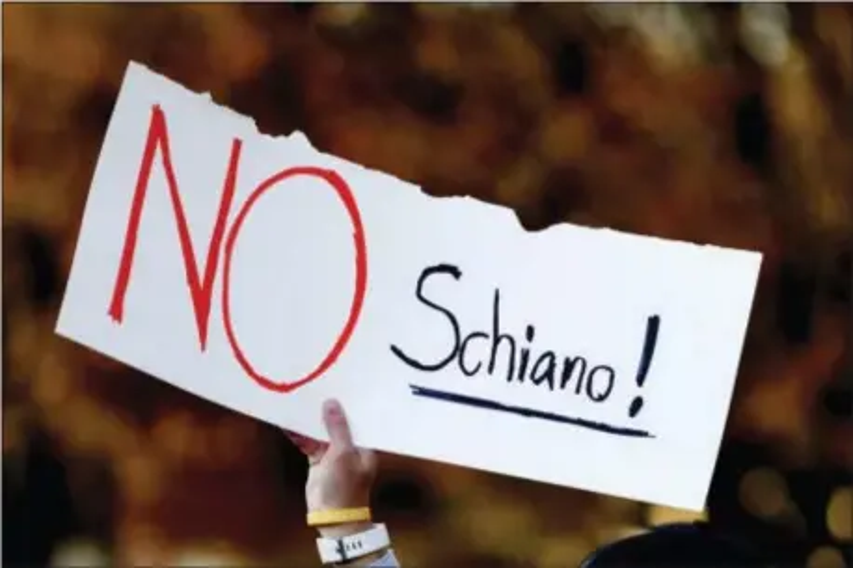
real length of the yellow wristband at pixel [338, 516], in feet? Roughly 0.2 feet
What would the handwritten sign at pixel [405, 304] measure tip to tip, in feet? Roughly 2.1 feet
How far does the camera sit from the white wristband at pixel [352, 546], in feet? Roughly 5.4 feet
